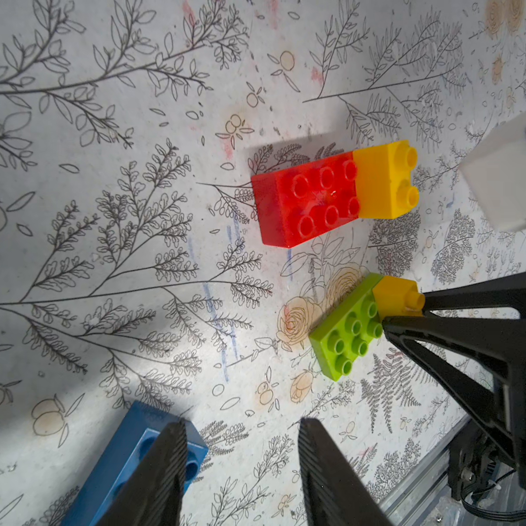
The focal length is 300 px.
If the arm on the image's right takes whichever of the two is further right, which does it take, the lime-green studded brick located at column 348, row 329 or the blue brick located at column 143, row 422? the lime-green studded brick
If the photo were mistakenly rotated 180 degrees and then flipped left-to-right, which side of centre would the lime-green studded brick located at column 348, row 329 be on, left or right? right
Is it accurate to tell a viewer of this photo that the red rectangular plastic brick located at column 304, row 198 sits on the right side of the blue brick located at column 143, row 422? yes
If a function returns true when its first argument is farther from the camera, does `check(the lime-green studded brick located at column 348, row 329, the blue brick located at column 143, row 422)` return true? yes
Would the lime-green studded brick located at column 348, row 329 lead if the lime-green studded brick located at column 348, row 329 and the blue brick located at column 143, row 422 got reeled in toward the camera together? no
